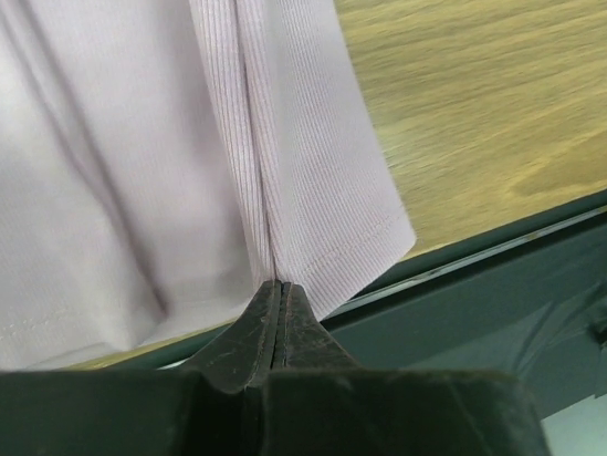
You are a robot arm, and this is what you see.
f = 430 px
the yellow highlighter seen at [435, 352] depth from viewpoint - Not found.
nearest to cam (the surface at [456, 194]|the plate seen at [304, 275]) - Not in this picture.
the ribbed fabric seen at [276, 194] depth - 14.5 centimeters.
